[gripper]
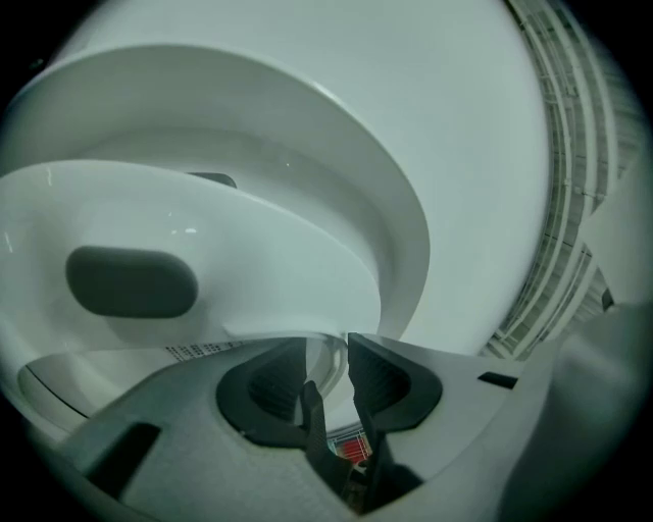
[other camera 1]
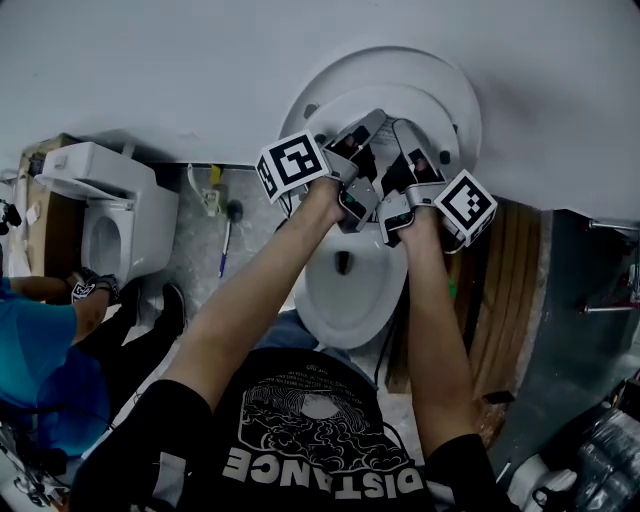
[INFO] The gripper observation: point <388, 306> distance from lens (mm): 192
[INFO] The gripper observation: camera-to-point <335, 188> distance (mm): 99
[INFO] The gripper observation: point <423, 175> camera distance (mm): 136
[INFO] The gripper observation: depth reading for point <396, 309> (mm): 194
